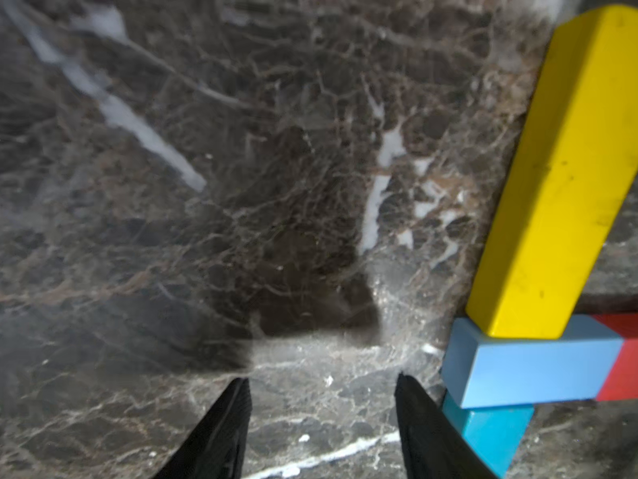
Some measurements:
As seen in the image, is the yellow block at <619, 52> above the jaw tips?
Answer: Yes
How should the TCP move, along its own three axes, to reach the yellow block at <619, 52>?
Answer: 7.4cm to the right, 9.5cm up and 1.6cm forward
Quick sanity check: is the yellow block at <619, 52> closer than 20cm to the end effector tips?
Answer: Yes
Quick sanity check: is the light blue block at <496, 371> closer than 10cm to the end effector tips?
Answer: Yes
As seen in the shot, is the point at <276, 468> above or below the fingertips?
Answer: Below
